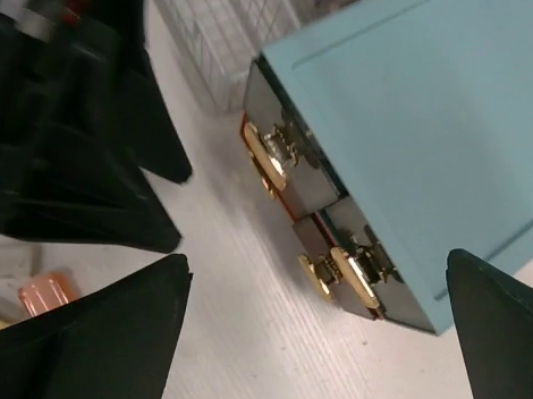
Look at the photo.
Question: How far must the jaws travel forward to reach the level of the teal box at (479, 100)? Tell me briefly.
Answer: Approximately 11.8 centimetres.

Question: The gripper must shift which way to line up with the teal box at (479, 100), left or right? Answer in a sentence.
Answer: It's right for the teal box at (479, 100).

